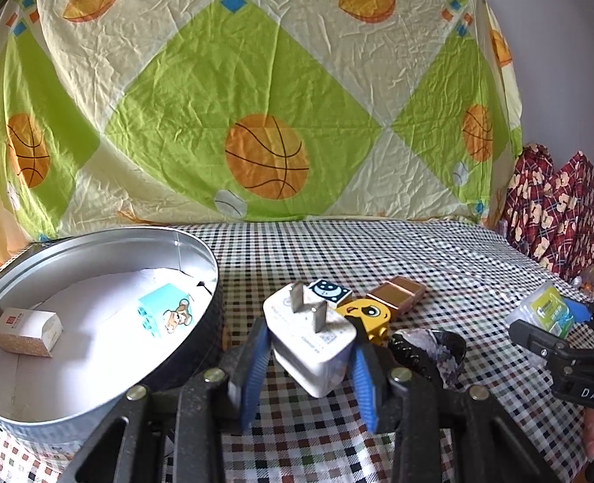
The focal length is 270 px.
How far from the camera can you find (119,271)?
284 millimetres

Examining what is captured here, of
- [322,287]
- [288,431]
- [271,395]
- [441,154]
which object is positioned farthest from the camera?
[441,154]

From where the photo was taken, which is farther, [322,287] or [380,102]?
[380,102]

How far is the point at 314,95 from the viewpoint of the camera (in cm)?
43.1

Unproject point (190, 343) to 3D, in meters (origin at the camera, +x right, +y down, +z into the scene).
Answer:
(-0.057, 0.053, 0.124)

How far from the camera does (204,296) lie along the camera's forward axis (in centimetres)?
25.5

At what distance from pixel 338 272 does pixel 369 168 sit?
0.893 feet

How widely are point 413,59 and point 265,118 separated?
0.363 m

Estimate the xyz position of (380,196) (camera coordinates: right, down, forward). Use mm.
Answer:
(183, -100, 553)

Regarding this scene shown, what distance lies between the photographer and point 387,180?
0.539 m

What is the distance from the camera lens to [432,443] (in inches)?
1.67

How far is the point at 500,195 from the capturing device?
669mm

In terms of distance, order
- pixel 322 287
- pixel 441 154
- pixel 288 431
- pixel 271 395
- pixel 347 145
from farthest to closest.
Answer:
pixel 441 154 → pixel 347 145 → pixel 322 287 → pixel 271 395 → pixel 288 431

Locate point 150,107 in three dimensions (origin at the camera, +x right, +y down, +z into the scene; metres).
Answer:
(-0.251, -0.232, 0.358)

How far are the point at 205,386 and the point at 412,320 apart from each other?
0.796 ft

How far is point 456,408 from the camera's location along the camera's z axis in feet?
0.187

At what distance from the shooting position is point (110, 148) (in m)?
0.378

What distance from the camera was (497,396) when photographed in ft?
0.475

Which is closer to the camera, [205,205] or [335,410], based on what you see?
[335,410]

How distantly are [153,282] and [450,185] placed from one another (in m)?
0.662

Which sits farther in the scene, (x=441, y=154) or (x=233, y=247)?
(x=441, y=154)

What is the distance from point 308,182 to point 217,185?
171 millimetres

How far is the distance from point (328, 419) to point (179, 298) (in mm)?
152
